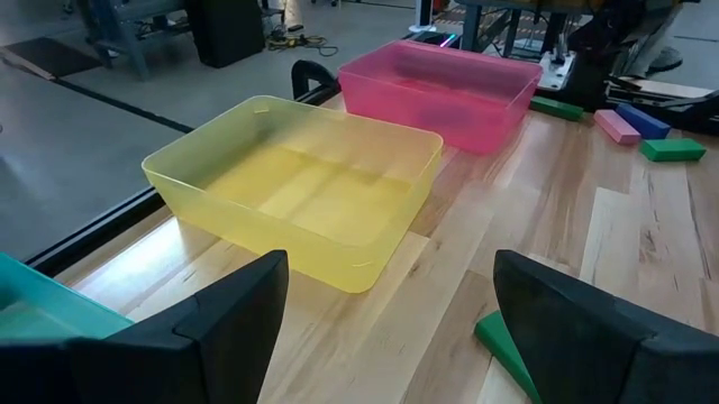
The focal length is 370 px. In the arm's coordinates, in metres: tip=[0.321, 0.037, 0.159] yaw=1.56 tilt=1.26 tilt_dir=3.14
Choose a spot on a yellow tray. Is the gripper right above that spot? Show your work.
Yellow tray: pixel (300, 178)
Where the gripper would land: below the image
Gap right in the image ~ -0.089 m
Gap up in the image ~ 0.290 m
Image right, in the arm's axes = (cos(yaw), sin(yaw)) = (cos(1.56), sin(1.56)) = (0.011, 1.000)
Image up, in the arm's axes = (-sin(yaw), cos(yaw)) = (-1.000, 0.011)
Move = gap right * image right + gap up * image up = -0.089 * (0.011, 1.000) + 0.290 * (-1.000, 0.011) = (-0.291, -0.086) m
Target = tip + move = (0.321, 0.037) + (-0.291, -0.086) = (0.030, -0.049) m
Distance to move = sqrt((-0.291)**2 + (-0.086)**2) = 0.303 m
Lined up (within 0.02 m)? 0.303 >= 0.02, so no
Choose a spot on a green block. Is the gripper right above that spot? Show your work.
Green block: pixel (490, 329)
Where the gripper would land: below the image
Gap right in the image ~ 0.080 m
Gap up in the image ~ 0.081 m
Image right, in the arm's axes = (cos(yaw), sin(yaw)) = (cos(1.56), sin(1.56)) = (0.011, 1.000)
Image up, in the arm's axes = (-sin(yaw), cos(yaw)) = (-1.000, 0.011)
Move = gap right * image right + gap up * image up = 0.080 * (0.011, 1.000) + 0.081 * (-1.000, 0.011) = (-0.080, 0.081) m
Target = tip + move = (0.321, 0.037) + (-0.080, 0.081) = (0.241, 0.118) m
Distance to move = sqrt((-0.080)**2 + 0.081**2) = 0.114 m
Lined up (within 0.02 m)? 0.114 >= 0.02, so no
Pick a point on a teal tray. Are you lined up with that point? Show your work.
Teal tray: pixel (46, 312)
Where the gripper would land: below the image
Gap right in the image ~ -0.275 m
Gap up in the image ~ 0.105 m
Image right, in the arm's axes = (cos(yaw), sin(yaw)) = (cos(1.56), sin(1.56)) = (0.011, 1.000)
Image up, in the arm's axes = (-sin(yaw), cos(yaw)) = (-1.000, 0.011)
Move = gap right * image right + gap up * image up = -0.275 * (0.011, 1.000) + 0.105 * (-1.000, 0.011) = (-0.108, -0.274) m
Target = tip + move = (0.321, 0.037) + (-0.108, -0.274) = (0.213, -0.237) m
Distance to move = sqrt((-0.108)**2 + (-0.274)**2) = 0.295 m
Lined up (within 0.02 m)? 0.295 >= 0.02, so no
